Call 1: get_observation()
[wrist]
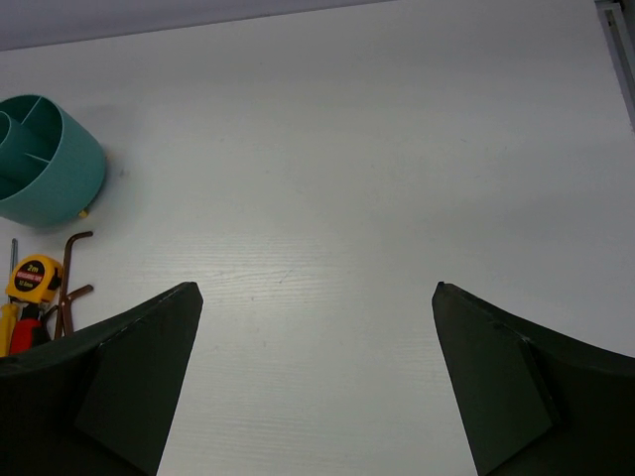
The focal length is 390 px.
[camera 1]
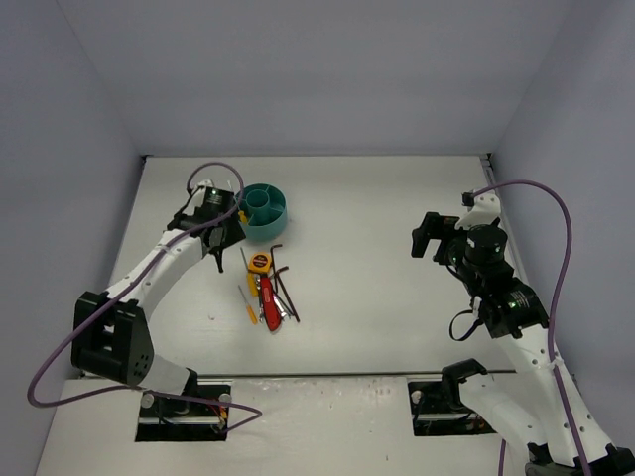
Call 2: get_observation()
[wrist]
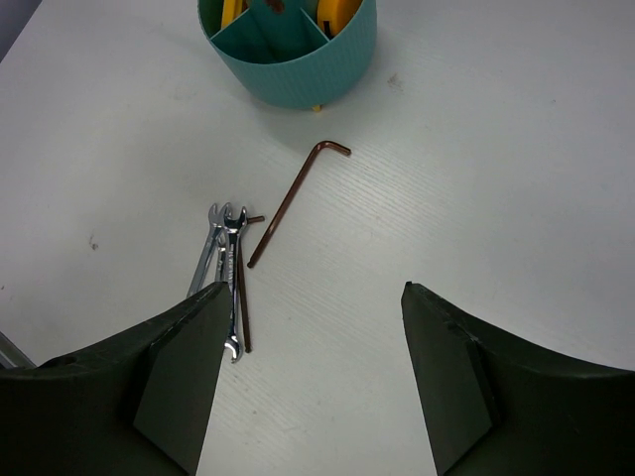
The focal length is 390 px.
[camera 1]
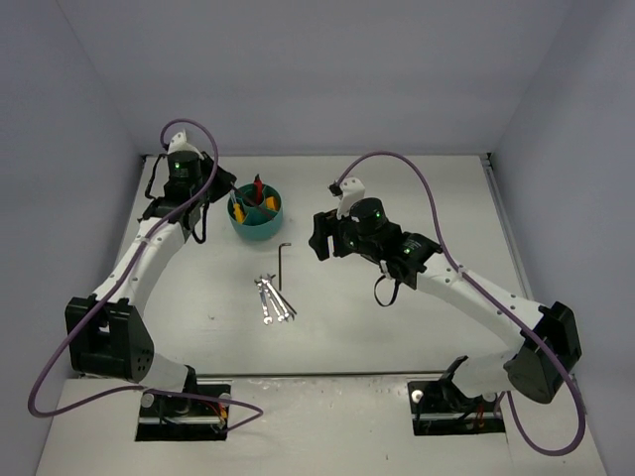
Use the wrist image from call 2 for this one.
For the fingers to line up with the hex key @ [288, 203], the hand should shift 2.6 cm left.
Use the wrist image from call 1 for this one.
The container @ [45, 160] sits 43.5 cm from the gripper's fingertips.
